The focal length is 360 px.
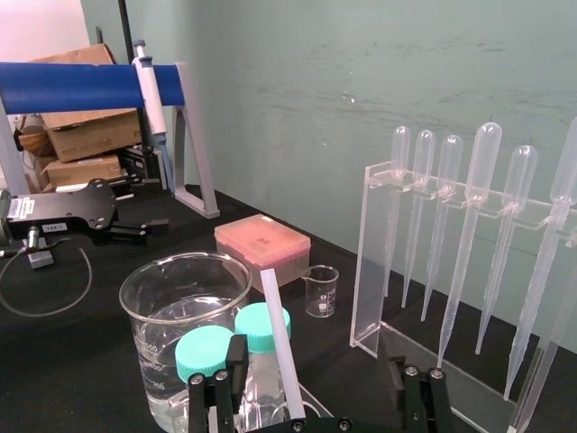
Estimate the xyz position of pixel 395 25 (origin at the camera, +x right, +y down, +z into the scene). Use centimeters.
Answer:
(19.6, -37.3, 66.8)

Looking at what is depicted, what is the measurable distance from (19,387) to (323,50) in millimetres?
804

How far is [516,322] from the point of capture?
0.641 m

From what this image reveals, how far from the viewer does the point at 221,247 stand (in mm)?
491

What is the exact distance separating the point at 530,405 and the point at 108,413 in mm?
323

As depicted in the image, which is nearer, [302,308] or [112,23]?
[302,308]

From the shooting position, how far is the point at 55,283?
0.463 m

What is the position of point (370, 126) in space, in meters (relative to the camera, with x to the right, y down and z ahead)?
(0.172, -0.208, 0.772)

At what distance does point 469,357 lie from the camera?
1.132 ft

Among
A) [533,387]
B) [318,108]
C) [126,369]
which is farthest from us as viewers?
[318,108]

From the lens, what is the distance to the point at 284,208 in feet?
3.596

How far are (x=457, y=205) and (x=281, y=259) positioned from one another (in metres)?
0.243

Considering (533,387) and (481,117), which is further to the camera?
(481,117)

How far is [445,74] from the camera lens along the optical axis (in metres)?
0.623

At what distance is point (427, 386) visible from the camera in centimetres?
14.5

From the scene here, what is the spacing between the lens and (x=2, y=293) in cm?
44.6

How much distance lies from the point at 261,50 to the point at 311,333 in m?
0.844

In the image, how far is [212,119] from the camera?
4.205 feet

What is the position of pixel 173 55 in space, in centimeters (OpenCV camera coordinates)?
(-46.3, -65.1, 137.6)

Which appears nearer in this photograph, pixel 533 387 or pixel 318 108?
pixel 533 387

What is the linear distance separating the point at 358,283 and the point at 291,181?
725mm

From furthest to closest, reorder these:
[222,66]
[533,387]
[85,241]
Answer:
[222,66]
[85,241]
[533,387]

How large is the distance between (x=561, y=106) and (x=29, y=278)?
78.9 centimetres
